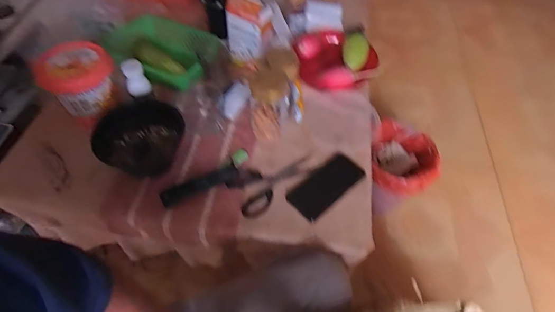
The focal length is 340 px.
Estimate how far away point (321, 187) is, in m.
0.677
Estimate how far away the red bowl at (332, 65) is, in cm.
86.5
